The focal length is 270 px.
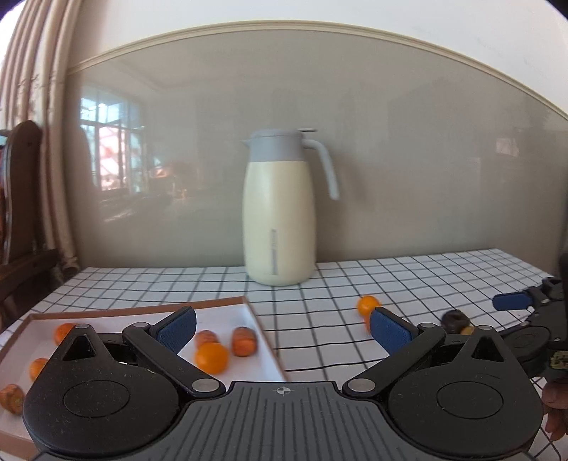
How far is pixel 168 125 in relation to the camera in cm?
51.6

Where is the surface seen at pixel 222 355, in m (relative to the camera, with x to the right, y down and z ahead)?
(-0.065, 0.116, 0.257)

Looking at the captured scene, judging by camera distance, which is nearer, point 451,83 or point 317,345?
point 317,345

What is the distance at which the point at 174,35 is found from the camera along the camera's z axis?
44.9cm

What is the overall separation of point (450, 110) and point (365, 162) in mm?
307

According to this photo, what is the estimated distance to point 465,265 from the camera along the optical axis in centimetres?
51.6

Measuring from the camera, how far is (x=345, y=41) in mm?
481

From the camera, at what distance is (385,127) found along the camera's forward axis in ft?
1.783

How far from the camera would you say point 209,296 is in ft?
1.434

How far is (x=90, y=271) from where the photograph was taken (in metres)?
0.524

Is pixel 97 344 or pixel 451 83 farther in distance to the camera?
pixel 451 83

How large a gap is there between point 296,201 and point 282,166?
64 millimetres

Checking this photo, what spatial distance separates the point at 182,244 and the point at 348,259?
0.390 meters

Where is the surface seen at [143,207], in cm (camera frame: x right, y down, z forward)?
(-32.9, -8.7, 56.1)

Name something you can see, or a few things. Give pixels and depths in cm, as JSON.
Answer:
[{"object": "tray", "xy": [265, 340], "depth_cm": 25.3}]

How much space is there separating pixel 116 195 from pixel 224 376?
522 millimetres

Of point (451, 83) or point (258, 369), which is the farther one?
point (451, 83)

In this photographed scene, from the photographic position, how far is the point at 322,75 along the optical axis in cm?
50.5
